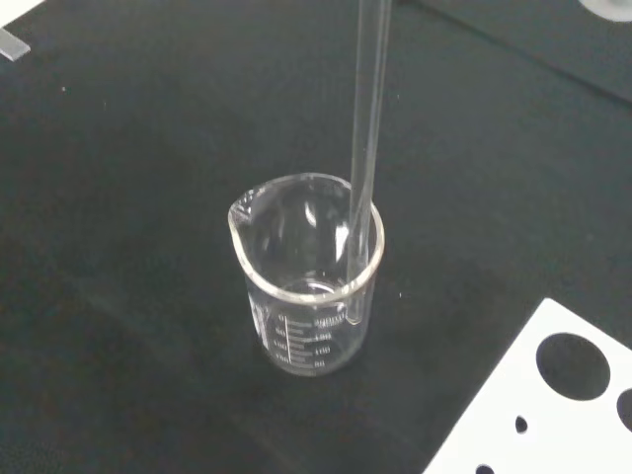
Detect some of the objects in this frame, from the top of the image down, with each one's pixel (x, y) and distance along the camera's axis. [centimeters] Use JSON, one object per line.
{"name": "clear glass beaker", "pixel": [289, 233], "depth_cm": 31.1}
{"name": "white plate with holes", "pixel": [558, 400], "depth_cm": 24.2}

